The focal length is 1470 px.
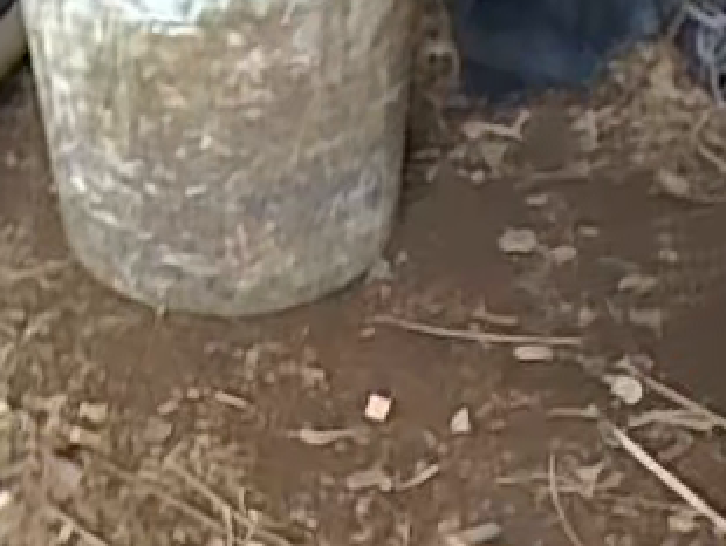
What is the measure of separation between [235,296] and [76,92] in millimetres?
189

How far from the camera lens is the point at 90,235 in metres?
1.028

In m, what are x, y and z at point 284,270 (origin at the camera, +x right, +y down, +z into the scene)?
(-0.055, -0.002, 1.037)

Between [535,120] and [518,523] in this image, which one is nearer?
[518,523]

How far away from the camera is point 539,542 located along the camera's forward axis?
88.7 centimetres

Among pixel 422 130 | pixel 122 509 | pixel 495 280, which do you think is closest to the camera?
pixel 122 509

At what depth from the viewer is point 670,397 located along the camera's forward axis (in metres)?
0.997

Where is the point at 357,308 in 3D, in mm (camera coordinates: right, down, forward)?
(-5, 25, 1071)

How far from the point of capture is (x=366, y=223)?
3.503 feet

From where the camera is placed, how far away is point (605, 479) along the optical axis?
3.040ft

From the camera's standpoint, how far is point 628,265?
1.105 m

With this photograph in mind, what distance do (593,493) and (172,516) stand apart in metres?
0.255

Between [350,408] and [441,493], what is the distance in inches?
3.77

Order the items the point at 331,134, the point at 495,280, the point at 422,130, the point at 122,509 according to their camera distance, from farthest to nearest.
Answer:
the point at 422,130 > the point at 495,280 > the point at 331,134 > the point at 122,509

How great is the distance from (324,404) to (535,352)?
157 millimetres

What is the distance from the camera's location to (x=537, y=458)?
3.097 feet

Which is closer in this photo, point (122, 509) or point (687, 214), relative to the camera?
point (122, 509)

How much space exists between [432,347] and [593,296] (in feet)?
0.411

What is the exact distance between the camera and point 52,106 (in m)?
1.004

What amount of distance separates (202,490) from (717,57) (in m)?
0.648

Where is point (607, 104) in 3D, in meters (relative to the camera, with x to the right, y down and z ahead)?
(0.208, -0.145, 1.283)

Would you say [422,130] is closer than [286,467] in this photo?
No

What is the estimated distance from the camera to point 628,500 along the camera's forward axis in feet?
2.994
